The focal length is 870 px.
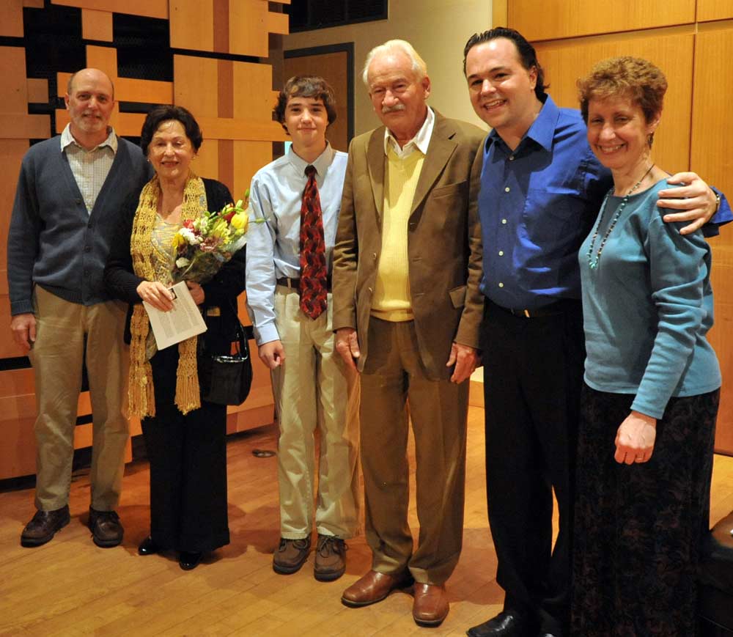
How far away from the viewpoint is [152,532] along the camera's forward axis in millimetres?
3480

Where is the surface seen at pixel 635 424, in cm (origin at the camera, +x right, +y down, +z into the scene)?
(66, 26, 213)

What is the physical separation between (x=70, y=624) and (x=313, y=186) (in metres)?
1.75

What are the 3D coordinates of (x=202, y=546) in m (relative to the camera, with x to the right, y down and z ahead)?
(-0.64, 0.89, 3.38)

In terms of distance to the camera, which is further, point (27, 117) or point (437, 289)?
point (27, 117)

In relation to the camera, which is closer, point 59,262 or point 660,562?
point 660,562

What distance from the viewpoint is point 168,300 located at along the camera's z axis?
10.4ft

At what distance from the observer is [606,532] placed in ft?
7.59

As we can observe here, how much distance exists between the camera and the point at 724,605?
220cm

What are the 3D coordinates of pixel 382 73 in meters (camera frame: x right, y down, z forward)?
(0.05, -0.78, 2.78)

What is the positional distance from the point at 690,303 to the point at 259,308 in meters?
1.61

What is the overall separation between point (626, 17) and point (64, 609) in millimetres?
4108

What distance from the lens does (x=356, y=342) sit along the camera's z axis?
119 inches

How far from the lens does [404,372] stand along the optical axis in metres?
2.99

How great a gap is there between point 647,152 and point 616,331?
466 mm

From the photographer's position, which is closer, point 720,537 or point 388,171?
point 720,537

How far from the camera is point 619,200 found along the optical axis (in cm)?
224

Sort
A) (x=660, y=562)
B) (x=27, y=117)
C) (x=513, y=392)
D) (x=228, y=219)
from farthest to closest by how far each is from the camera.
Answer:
(x=27, y=117), (x=228, y=219), (x=513, y=392), (x=660, y=562)

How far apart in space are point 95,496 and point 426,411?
164 cm

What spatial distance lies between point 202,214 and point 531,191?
1.32 meters

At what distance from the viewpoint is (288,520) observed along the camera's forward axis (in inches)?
133

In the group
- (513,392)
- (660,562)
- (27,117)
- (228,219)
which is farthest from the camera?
(27,117)

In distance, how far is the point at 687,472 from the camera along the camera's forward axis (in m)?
2.15
